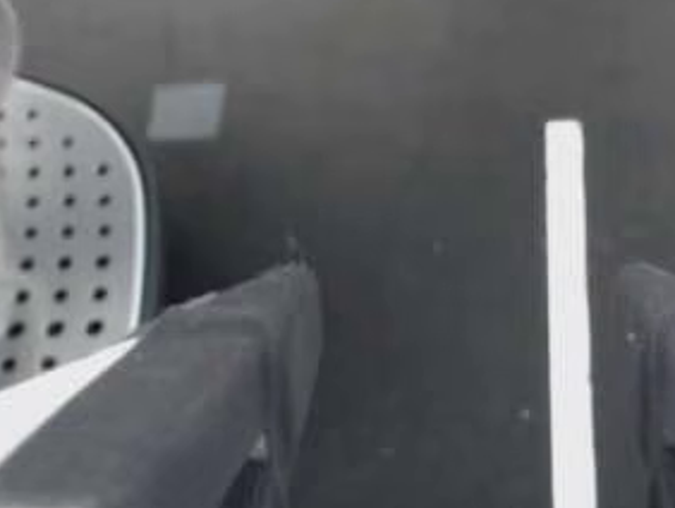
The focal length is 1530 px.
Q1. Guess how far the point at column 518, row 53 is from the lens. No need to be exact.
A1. 0.42 m.

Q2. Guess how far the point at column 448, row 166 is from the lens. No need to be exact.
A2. 0.40 m.

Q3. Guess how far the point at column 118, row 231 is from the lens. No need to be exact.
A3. 0.38 m.

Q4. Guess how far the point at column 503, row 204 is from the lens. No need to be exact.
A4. 0.39 m.

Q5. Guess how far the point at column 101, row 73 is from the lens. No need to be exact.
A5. 0.44 m.

